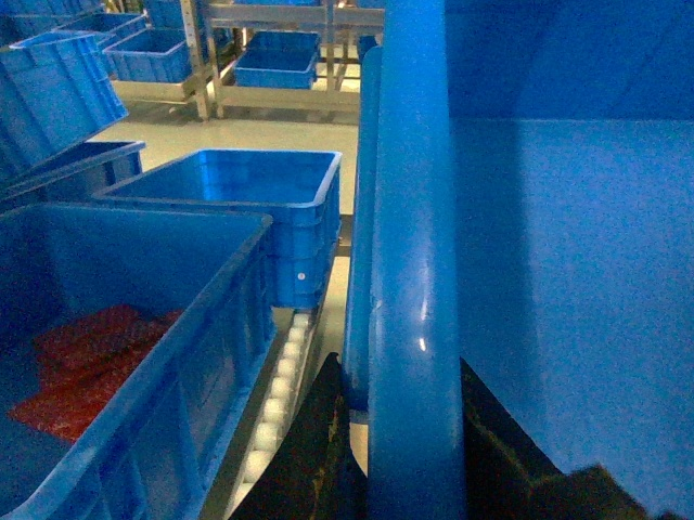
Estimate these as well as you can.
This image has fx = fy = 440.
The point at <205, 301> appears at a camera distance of 347 millimeters.
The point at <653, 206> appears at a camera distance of 260 millimeters.
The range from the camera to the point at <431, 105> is 94 millimeters.
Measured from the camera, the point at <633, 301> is 241 millimeters away.
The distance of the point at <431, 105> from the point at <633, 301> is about 207 millimeters.
